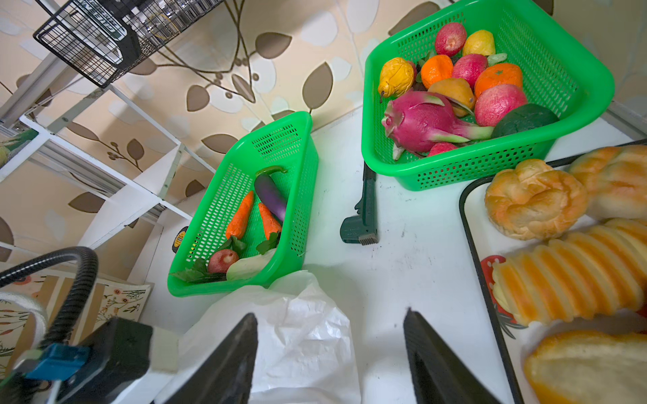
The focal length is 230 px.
Q1. Check whether the surface at (x=154, y=24) lies at a greater depth than the surface at (x=283, y=104).
A1. No

Q2. At what distance from the camera does the surface at (x=159, y=58) appear? Reply in plain English.
A2. The surface at (x=159, y=58) sits about 51.4 centimetres away.

Q3. Taking depth into account, what's the distance between the surface at (x=480, y=123) and the surface at (x=154, y=24)? Reply in plain English.
A3. Around 50.7 centimetres, point to point.

Q4. Tell me the distance from the viewpoint to the surface at (x=192, y=237). Reply in plain English.
A4. The camera is 45.1 centimetres from the surface at (x=192, y=237).

Q5. How far away from the viewer does the surface at (x=483, y=87) sit? Reply in plain English.
A5. Close to 35.4 centimetres.

Q6. Distance of the surface at (x=332, y=332) from the lens? Reply in plain English.
A6. That's 24.3 centimetres.

Q7. what is distance between the surface at (x=483, y=87) and the surface at (x=332, y=332)
Reply in plain English.
A7. Estimated: 39.5 centimetres.

Q8. Checking: how far is the surface at (x=283, y=104) from the surface at (x=192, y=237)? Reply in plain English.
A8. I'd say 37.6 centimetres.

